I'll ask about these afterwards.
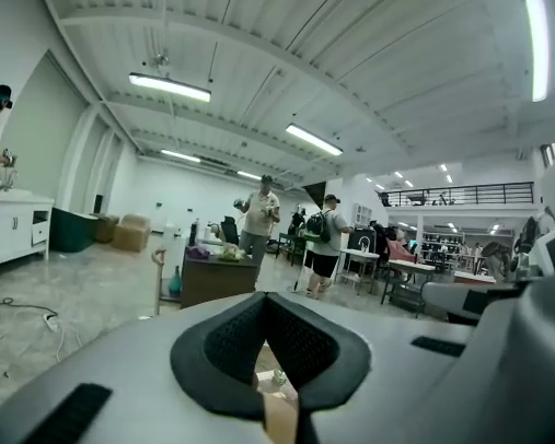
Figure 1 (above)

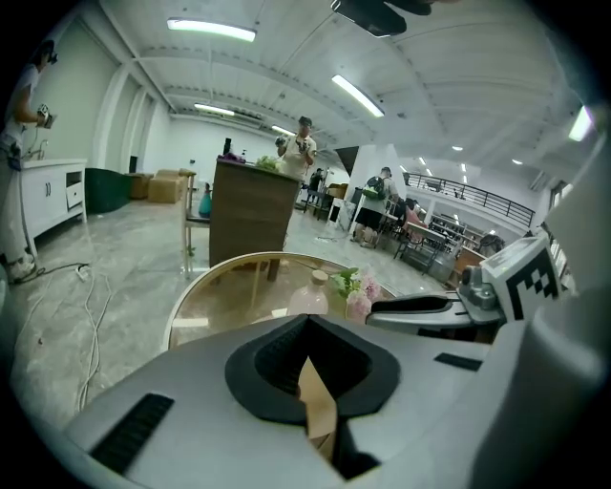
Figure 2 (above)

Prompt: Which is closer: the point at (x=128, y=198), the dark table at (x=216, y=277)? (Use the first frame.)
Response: dark table at (x=216, y=277)

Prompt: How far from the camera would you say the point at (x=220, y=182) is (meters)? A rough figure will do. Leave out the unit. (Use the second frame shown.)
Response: 0.6

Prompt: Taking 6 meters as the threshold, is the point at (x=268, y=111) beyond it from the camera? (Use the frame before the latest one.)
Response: no

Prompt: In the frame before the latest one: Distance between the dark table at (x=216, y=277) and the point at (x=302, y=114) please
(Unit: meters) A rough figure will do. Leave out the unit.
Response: 2.7

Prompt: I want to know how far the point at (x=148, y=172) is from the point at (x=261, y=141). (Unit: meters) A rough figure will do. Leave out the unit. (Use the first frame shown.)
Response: 3.7

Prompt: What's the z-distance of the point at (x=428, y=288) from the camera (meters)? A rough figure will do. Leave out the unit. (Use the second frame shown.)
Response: 1.7

